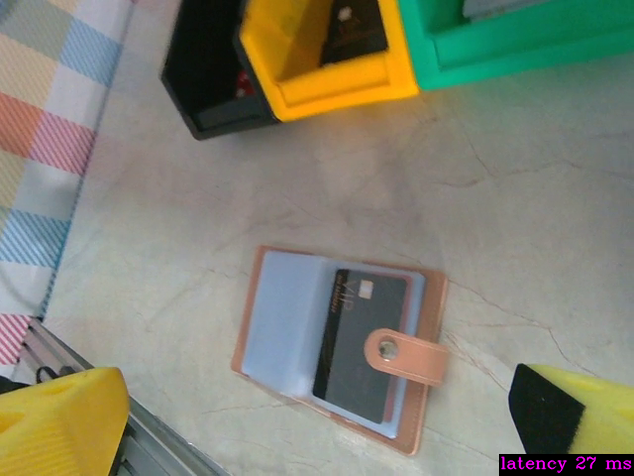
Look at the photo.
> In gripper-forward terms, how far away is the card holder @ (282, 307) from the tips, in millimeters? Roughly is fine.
163 millimetres
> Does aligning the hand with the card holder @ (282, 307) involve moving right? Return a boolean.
false
